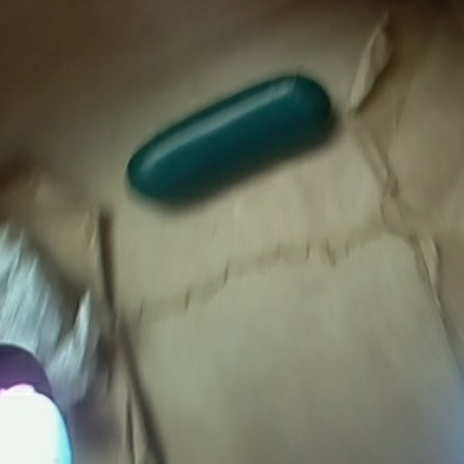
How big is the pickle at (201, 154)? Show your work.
True span ≈ 7.4 cm
Edges: (130, 187), (328, 96)
Apparent span = √((328 - 130)² + (187 - 96)²) = 218 px
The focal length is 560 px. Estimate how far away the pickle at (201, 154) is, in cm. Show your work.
Distance = focal length × true span / apparent span = 560 × 7.4 / 218 = 19.0 cm
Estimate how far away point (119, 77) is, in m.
0.203
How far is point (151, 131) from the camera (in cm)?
20.4
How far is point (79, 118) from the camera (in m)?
0.207
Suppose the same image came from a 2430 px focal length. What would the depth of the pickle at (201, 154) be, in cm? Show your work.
Distance = focal length × true span / apparent span = 2430 × 7.4 / 218 = 82.5 cm
